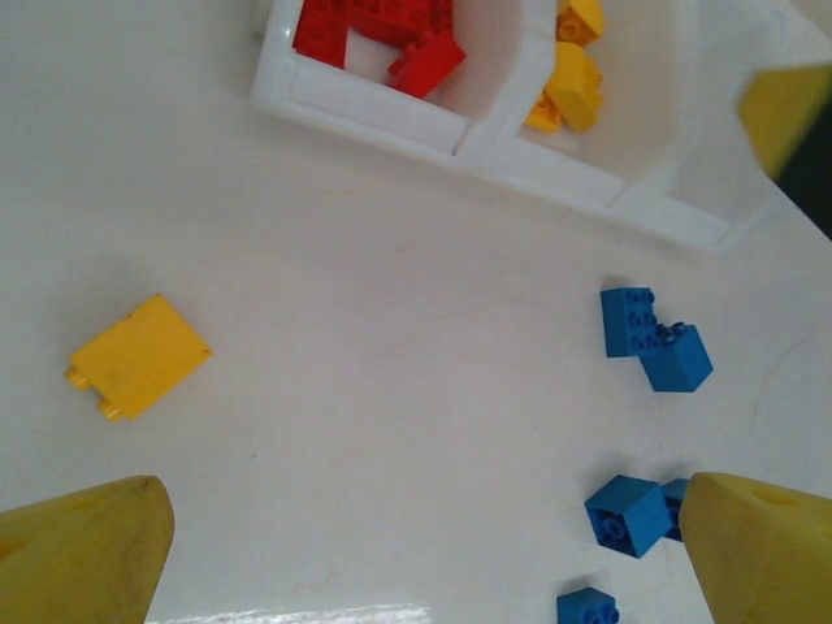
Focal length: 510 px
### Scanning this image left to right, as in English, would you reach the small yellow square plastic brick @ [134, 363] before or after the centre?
before

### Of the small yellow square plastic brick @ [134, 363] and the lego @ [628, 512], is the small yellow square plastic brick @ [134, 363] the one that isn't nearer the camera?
no

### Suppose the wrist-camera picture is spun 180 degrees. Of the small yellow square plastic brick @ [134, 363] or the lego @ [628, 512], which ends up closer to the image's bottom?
the small yellow square plastic brick

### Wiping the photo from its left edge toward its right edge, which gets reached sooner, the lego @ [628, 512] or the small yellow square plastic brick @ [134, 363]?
the small yellow square plastic brick

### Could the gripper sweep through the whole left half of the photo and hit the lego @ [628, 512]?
no

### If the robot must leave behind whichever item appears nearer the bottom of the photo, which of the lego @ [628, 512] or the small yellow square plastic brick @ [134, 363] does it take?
the small yellow square plastic brick

